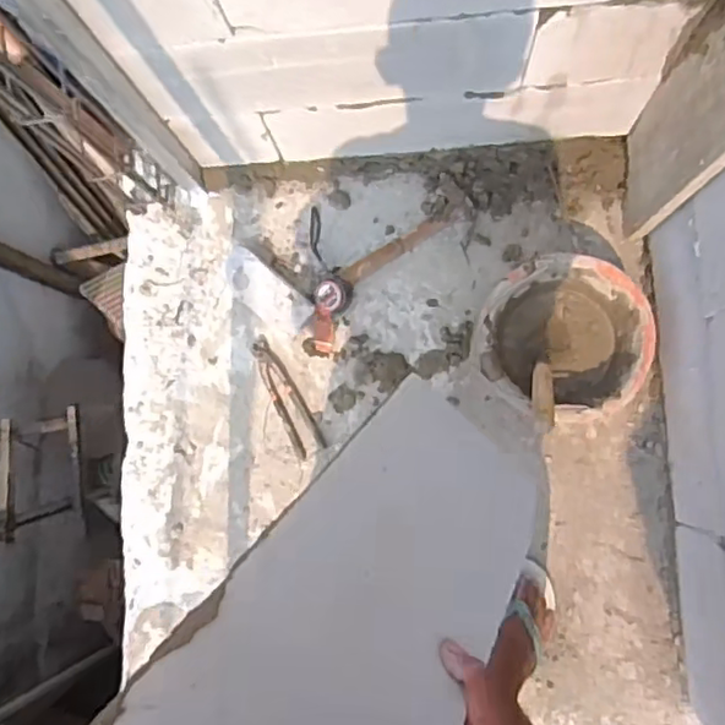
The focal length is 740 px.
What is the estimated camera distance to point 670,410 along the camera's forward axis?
1.182m

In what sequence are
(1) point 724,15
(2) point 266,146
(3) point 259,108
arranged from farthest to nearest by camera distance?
(2) point 266,146 → (3) point 259,108 → (1) point 724,15

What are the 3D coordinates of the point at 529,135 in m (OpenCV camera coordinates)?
(0.283, -0.384, 1.246)

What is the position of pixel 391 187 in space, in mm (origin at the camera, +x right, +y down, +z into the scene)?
(52, -315, 1330)

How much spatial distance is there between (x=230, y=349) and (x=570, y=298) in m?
0.600

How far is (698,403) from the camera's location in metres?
1.058

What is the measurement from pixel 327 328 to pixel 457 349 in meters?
0.230

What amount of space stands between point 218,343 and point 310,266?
0.718ft

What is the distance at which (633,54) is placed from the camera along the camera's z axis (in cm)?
101.2

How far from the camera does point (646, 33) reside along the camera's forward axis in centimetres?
95.9

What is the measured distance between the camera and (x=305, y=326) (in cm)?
129.0

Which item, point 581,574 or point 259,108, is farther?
point 581,574

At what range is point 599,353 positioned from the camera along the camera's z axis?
1193mm

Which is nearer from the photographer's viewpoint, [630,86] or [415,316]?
[630,86]

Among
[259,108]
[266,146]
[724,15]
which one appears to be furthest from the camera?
[266,146]

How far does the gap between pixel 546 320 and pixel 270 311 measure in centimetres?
47.0

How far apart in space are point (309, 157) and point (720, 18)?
65.6 cm

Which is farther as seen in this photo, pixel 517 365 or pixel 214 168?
pixel 214 168

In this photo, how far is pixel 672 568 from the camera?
121.3 centimetres

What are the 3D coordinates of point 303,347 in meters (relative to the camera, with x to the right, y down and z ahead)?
(-0.106, -0.027, 1.312)

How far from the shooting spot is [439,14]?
88.0 centimetres

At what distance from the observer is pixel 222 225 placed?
1357mm

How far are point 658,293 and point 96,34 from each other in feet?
3.001
